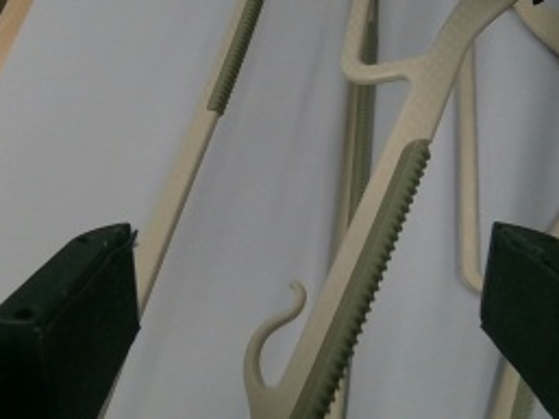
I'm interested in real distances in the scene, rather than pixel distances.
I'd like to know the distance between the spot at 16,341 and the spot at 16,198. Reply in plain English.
The distance separating the spot at 16,341 and the spot at 16,198 is roughly 13.3 in.
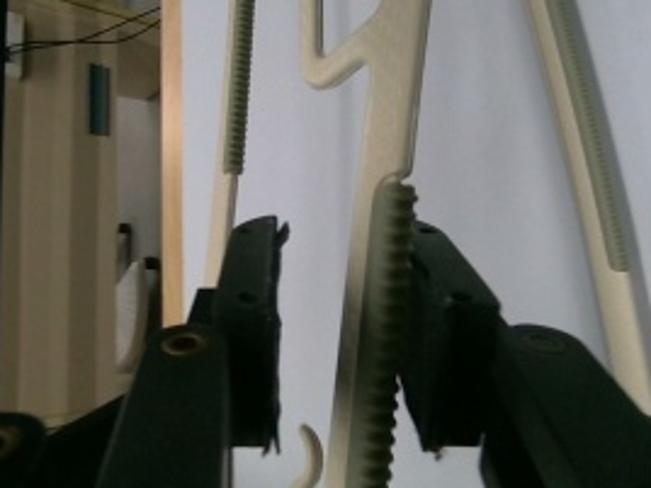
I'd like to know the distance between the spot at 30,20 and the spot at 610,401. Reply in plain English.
The distance separating the spot at 30,20 and the spot at 610,401 is roughly 65.5 in.
